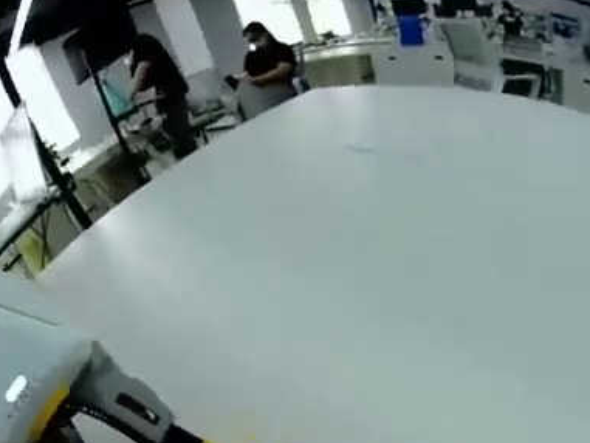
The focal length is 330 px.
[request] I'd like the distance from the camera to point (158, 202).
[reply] Point (158, 202) appears at a camera distance of 63.4 centimetres.
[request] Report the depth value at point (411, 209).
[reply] The depth of point (411, 209) is 38.1 centimetres.
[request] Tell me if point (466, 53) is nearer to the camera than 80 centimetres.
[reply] No
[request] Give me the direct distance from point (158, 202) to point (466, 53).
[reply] Going straight from point (158, 202) to point (466, 53) covers 193.0 centimetres.
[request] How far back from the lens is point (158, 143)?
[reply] Point (158, 143) is at a depth of 208.4 centimetres.
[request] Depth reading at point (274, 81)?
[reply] The depth of point (274, 81) is 228.3 centimetres.
